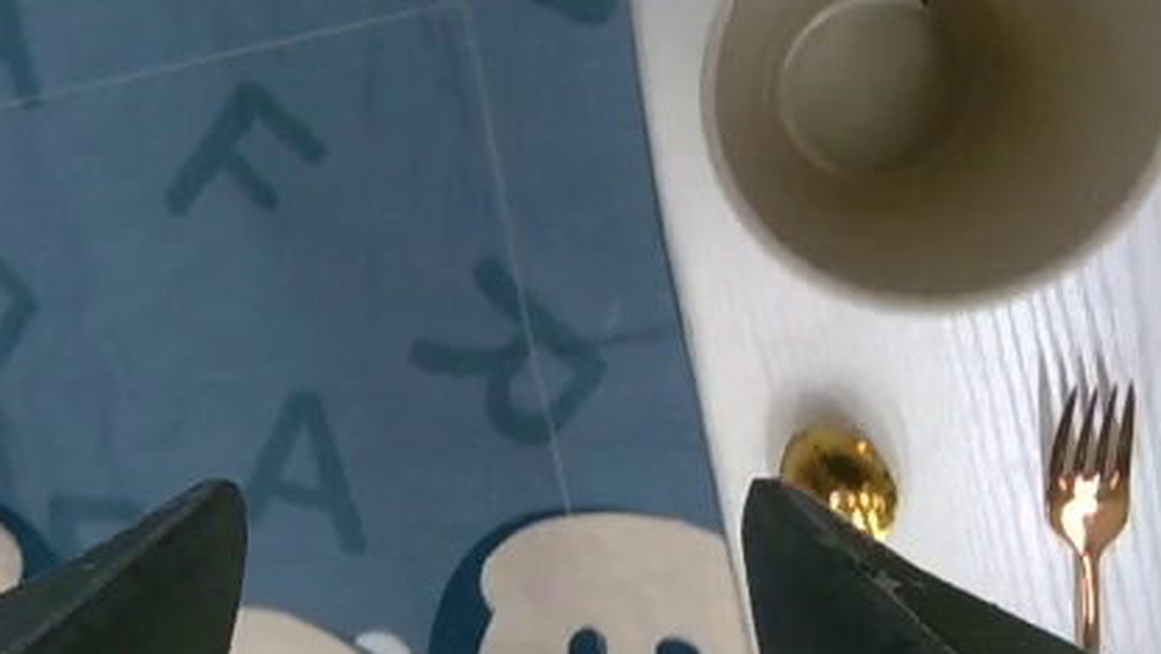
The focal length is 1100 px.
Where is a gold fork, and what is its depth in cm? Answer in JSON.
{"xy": [1090, 457], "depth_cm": 33.1}
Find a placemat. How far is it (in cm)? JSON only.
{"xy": [254, 182], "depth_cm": 37.1}
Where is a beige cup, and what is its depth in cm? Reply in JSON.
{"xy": [948, 62], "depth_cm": 31.5}
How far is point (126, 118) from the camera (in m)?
0.376
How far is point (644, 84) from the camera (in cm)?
33.9
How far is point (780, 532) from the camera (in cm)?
12.9
